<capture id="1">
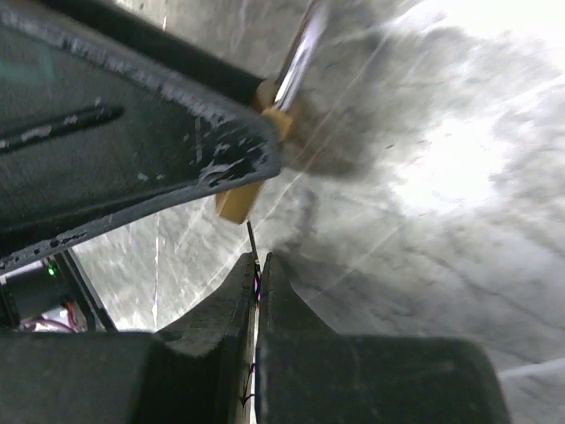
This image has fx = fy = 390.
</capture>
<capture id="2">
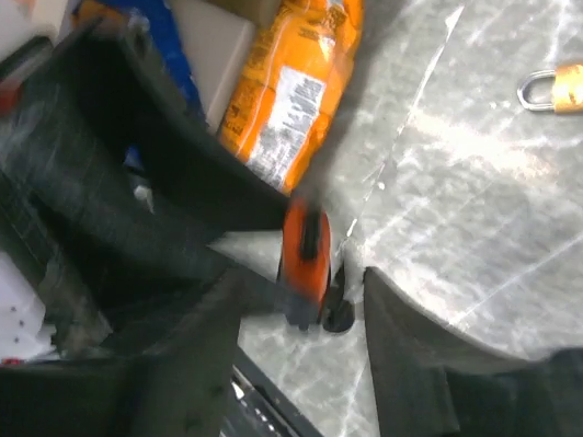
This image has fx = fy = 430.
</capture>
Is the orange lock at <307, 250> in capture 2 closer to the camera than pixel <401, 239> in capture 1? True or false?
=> False
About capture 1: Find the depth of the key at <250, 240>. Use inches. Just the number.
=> 6.1
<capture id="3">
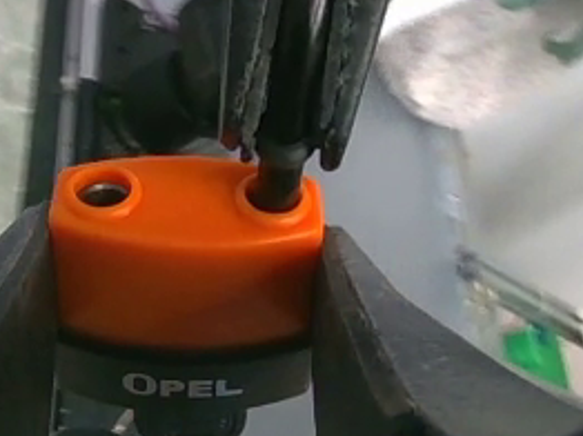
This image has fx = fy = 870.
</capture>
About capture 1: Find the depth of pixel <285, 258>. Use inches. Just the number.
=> 5.8
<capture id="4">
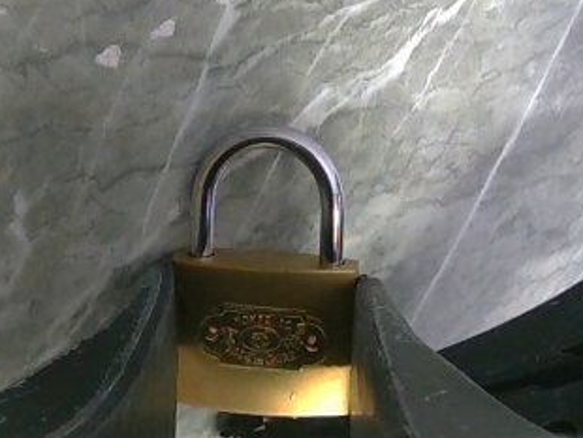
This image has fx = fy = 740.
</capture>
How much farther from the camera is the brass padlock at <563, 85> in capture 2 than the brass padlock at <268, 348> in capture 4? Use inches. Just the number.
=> 8.2
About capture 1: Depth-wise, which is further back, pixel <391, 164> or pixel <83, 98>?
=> pixel <391, 164>
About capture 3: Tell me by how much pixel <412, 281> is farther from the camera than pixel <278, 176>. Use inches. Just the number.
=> 29.2
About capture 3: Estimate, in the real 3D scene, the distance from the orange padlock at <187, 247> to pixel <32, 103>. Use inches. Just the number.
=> 17.6
